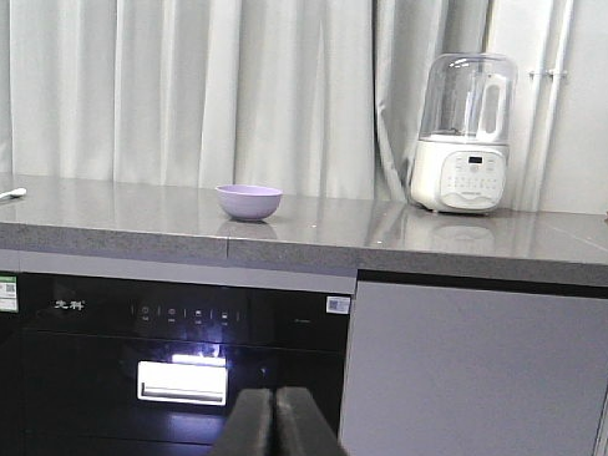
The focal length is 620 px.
Compute the real length of the white blender at (464, 140). 0.36 metres
I want to know how far the small lavender plastic bowl at (247, 202) is from the white blender at (464, 140). 0.59 metres
Please tell me whether the white blender at (464, 140) or the small lavender plastic bowl at (247, 202) is farther from the camera. the white blender
